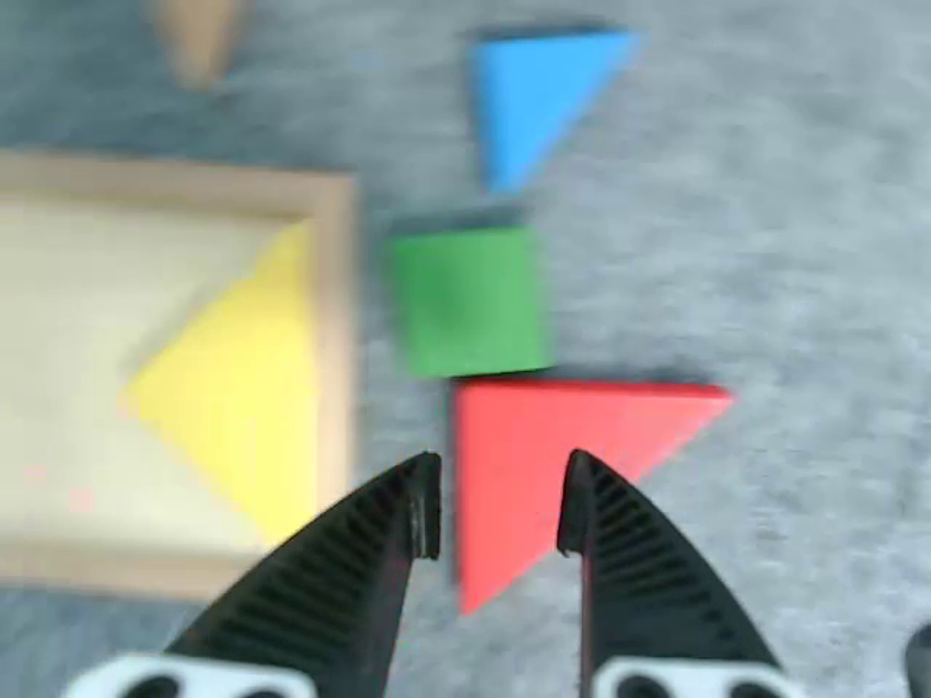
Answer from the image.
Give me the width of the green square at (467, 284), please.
3.4cm

